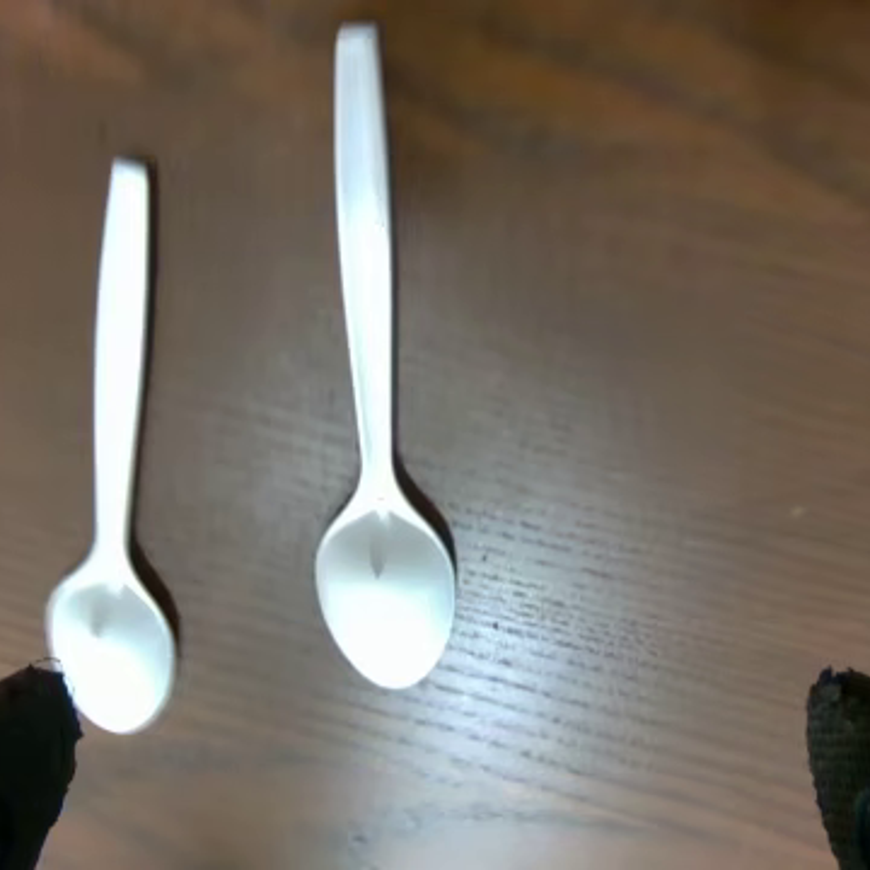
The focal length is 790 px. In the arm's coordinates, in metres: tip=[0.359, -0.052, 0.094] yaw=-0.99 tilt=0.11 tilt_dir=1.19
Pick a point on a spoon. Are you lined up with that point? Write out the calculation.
Spoon: at (385, 571)
Spot straight below the gripper: (456, 422)
Error right in the picture ≈ -0.017 m
Error up in the picture ≈ -0.039 m
Picture right, in the arm's axes = (cos(yaw), sin(yaw)) = (cos(-0.99), sin(-0.99)) = (0.549, -0.836)
Picture up, in the arm's axes = (-sin(yaw), cos(yaw)) = (0.836, 0.549)
Move = error right × picture right + error up × picture up = -0.017 × (0.549, -0.836) + (-0.039) × (0.836, 0.549) = (-0.042, -0.007) m
Goal = tip + move = (0.359, -0.052) + (-0.042, -0.007) = (0.317, -0.059) m
Length of the move = √((-0.042)² + (-0.007)²) = 0.043 m
Lined up (within 0.02 m)? 0.043 ≥ 0.02, so no
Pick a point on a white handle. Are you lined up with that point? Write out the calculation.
White handle: at (126, 221)
Spot straight below the gripper: (456, 422)
Error right in the picture ≈ -0.076 m
Error up in the picture ≈ 0.047 m
Picture right, in the arm's axes = (cos(yaw), sin(yaw)) = (cos(-0.99), sin(-0.99)) = (0.549, -0.836)
Picture up, in the arm's axes = (-sin(yaw), cos(yaw)) = (0.836, 0.549)
Move = error right × picture right + error up × picture up = -0.076 × (0.549, -0.836) + 0.047 × (0.836, 0.549) = (-0.002, 0.089) m
Goal = tip + move = (0.359, -0.052) + (-0.002, 0.089) = (0.357, 0.037) m
Length of the move = √((-0.002)² + 0.089²) = 0.089 m
Lined up (within 0.02 m)? 0.089 ≥ 0.02, so no
